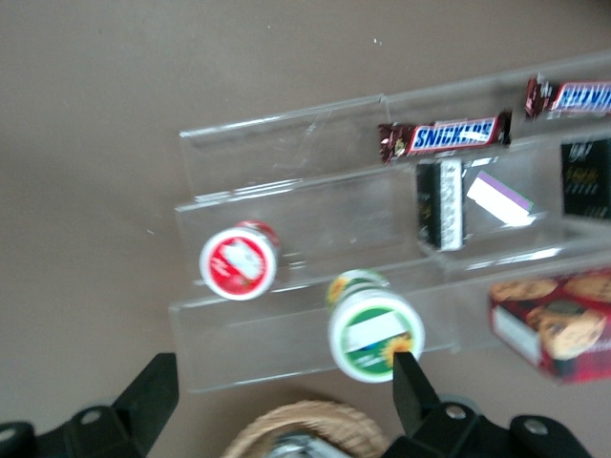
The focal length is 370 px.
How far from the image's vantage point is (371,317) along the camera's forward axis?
224mm

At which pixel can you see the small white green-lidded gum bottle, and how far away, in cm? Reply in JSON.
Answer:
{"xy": [373, 329], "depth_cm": 22.4}

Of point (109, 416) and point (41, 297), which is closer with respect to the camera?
point (109, 416)

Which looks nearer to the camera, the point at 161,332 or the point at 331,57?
the point at 331,57

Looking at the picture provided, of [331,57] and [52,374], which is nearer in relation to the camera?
[331,57]

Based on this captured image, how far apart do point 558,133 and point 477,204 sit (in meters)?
0.13

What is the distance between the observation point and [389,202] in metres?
0.44

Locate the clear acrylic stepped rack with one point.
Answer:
(382, 248)

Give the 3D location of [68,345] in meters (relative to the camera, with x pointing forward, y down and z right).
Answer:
(0.460, 0.147, -0.305)

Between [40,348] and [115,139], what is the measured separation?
28.1 cm

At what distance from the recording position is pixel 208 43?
1.373ft

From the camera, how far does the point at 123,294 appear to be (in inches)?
17.84

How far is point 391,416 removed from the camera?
47.8cm

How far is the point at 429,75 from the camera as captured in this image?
42.7 cm

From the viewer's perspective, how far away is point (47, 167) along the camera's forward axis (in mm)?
433

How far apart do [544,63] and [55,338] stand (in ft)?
2.24

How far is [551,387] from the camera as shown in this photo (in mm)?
478

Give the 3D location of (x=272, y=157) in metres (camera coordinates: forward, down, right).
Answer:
(0.435, -0.085, -0.044)

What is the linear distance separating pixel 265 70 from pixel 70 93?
22.9 centimetres
